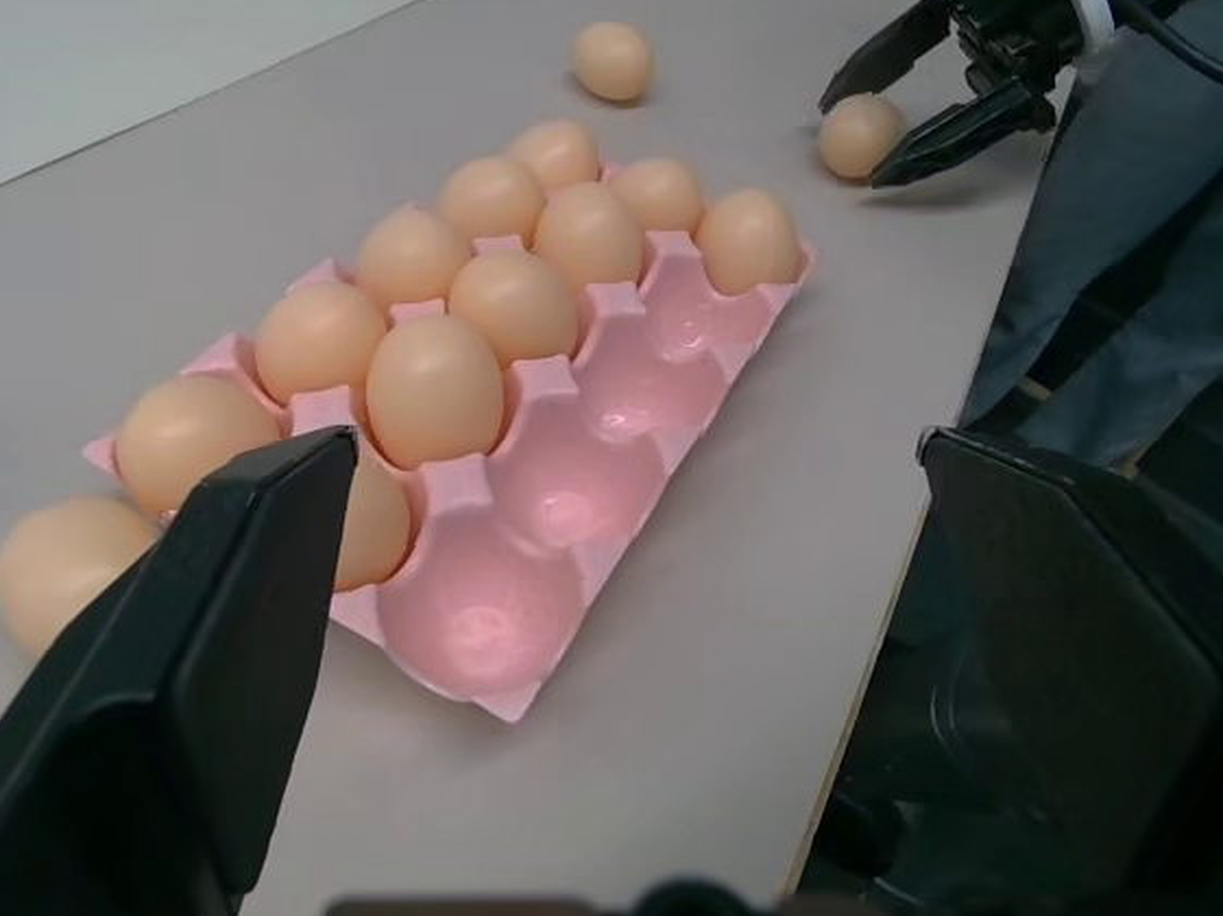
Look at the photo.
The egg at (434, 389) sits 230 mm from the camera.
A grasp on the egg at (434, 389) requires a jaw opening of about 37 mm.
